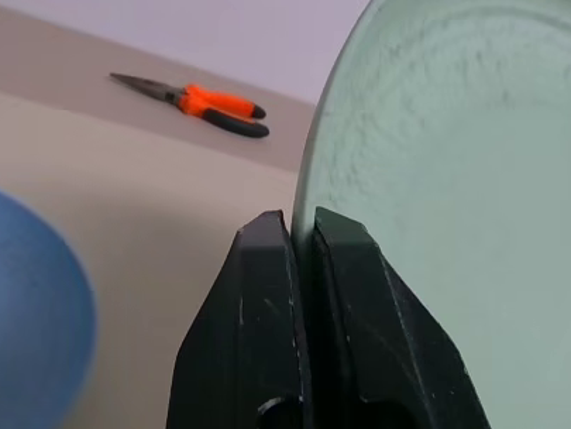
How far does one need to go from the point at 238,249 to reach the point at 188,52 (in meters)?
0.604

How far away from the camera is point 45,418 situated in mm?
209

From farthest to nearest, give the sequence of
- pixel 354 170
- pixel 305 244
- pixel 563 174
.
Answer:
pixel 563 174, pixel 354 170, pixel 305 244

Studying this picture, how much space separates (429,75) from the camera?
14.0 centimetres

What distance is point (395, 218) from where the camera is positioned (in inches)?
5.15

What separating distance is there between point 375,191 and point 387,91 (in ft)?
0.079

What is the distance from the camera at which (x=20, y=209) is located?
0.947ft

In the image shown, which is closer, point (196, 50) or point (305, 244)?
point (305, 244)

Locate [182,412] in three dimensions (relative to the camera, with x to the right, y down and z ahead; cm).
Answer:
(-1.1, 2.2, 6.1)

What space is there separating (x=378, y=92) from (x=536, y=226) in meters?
0.060

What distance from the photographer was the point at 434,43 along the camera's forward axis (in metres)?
0.141

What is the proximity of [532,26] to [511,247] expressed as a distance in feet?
0.213

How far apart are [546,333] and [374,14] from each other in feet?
0.298

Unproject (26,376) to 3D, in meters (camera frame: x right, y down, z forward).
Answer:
(-0.107, 0.067, 0.227)

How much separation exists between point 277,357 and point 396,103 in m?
0.086

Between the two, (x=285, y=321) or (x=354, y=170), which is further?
(x=354, y=170)

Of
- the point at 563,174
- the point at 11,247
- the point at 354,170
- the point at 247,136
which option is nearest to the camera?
the point at 354,170

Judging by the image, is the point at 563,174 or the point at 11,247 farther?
the point at 11,247

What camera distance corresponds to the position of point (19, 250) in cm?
27.7

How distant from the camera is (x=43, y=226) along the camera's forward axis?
0.287 m

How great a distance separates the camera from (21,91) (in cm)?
43.2

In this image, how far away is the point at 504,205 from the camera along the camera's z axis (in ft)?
0.490

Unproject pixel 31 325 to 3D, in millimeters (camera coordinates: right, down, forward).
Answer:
(-116, 51, 250)
